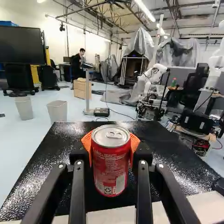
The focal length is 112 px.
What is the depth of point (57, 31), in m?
5.653
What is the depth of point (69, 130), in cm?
41.1
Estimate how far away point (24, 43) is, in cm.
284.3
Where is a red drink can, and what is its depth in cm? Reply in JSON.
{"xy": [110, 168], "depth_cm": 15.1}
